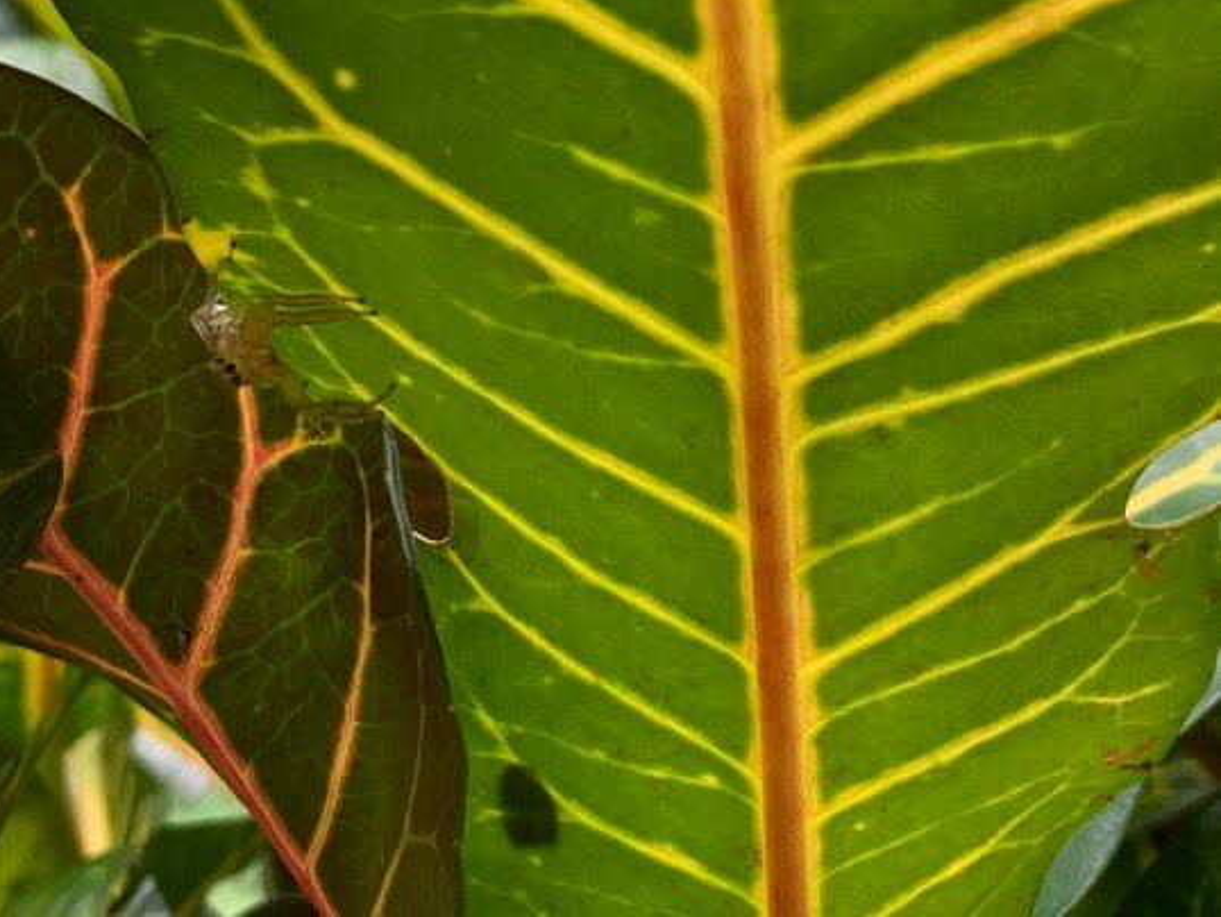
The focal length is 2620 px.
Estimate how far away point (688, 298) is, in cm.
13.6
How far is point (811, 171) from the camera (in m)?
0.129
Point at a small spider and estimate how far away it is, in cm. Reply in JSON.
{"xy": [257, 348], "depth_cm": 17.8}
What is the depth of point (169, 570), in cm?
17.7
